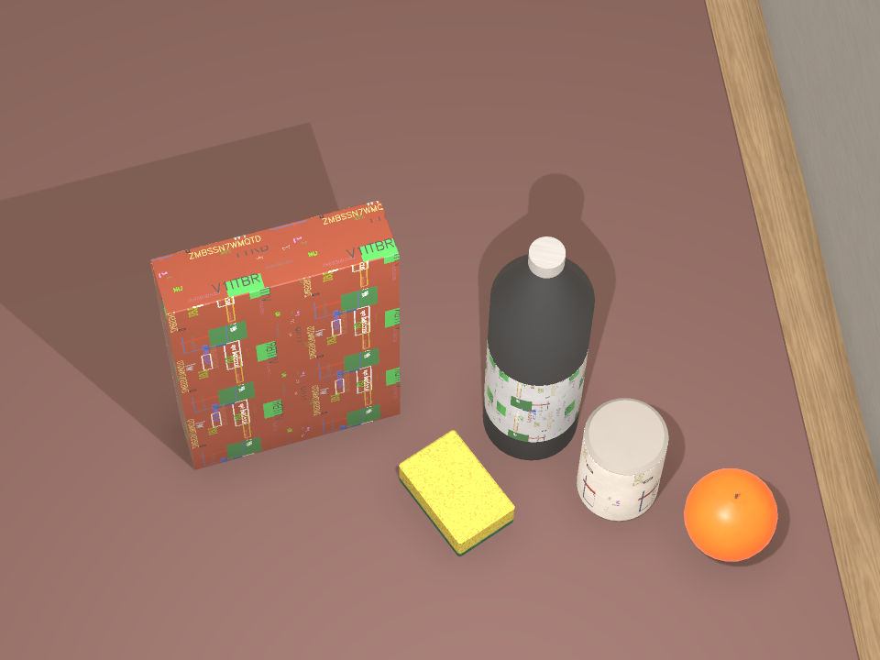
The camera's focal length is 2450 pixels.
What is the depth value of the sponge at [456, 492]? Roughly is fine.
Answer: about 2.2 metres
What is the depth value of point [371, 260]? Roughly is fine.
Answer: about 2.0 metres
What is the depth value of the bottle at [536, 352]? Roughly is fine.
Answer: about 2.1 metres
